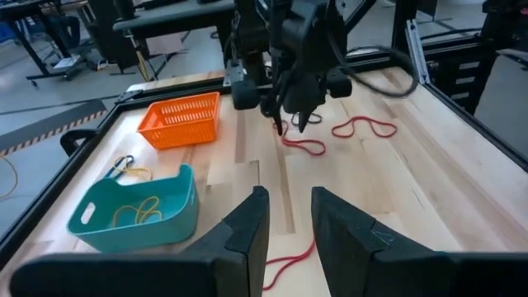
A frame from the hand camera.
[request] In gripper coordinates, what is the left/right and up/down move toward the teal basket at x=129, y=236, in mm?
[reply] Move the gripper 176 millimeters to the left and 151 millimeters down.
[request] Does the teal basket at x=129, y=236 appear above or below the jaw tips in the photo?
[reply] In the photo, the teal basket at x=129, y=236 is below the jaw tips.
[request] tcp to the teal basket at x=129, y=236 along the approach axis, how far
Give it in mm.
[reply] Around 169 millimeters forward.
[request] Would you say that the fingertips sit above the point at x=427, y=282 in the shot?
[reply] Yes.
